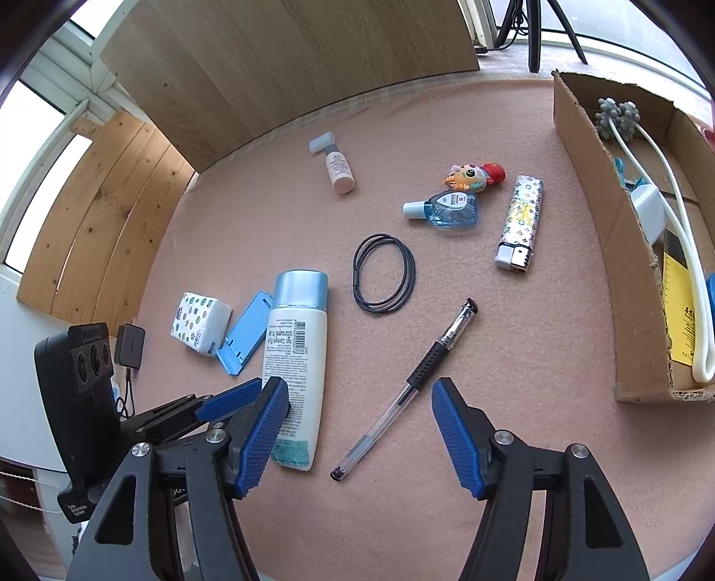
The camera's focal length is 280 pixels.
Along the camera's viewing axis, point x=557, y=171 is 6in out.
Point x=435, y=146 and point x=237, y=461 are 11in apart.
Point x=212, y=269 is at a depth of 12in.
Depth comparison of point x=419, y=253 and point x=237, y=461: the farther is point x=419, y=253.
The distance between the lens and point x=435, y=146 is 9in.
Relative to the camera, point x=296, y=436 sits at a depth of 7in.
